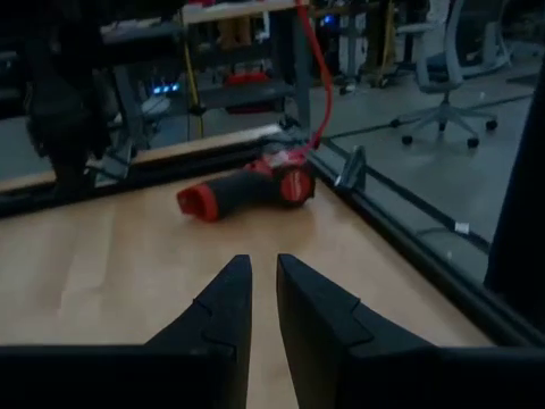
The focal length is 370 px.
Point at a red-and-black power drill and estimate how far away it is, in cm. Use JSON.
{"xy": [276, 181], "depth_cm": 45.3}
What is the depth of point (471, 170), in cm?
209.6
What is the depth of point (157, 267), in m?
0.40
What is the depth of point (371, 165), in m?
2.33
